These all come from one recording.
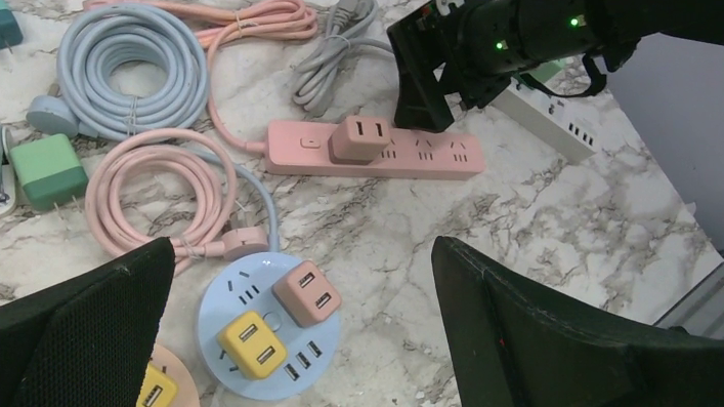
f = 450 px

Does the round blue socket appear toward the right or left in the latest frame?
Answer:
left
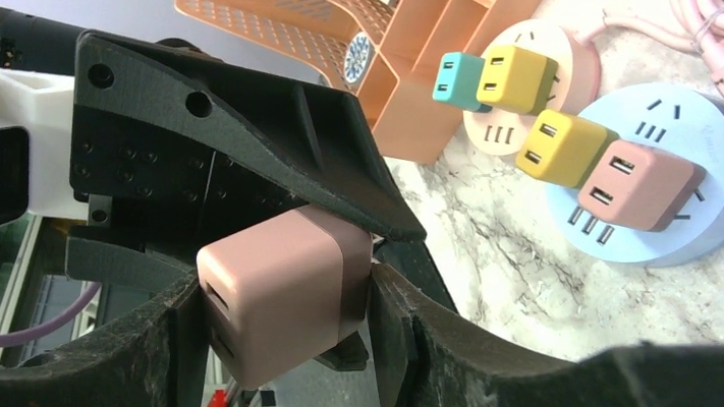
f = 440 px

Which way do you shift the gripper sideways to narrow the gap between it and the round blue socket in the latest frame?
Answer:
right
